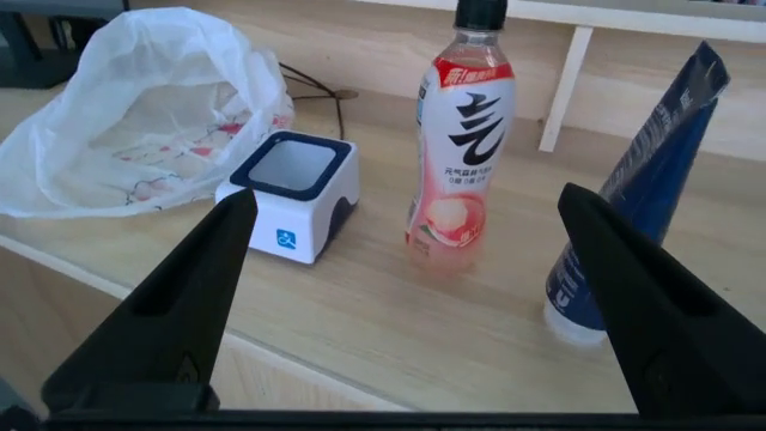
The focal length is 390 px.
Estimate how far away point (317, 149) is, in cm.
37.1
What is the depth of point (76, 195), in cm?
38.7
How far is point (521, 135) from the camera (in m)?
0.553
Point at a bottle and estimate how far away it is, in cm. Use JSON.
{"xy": [461, 156], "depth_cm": 25.8}
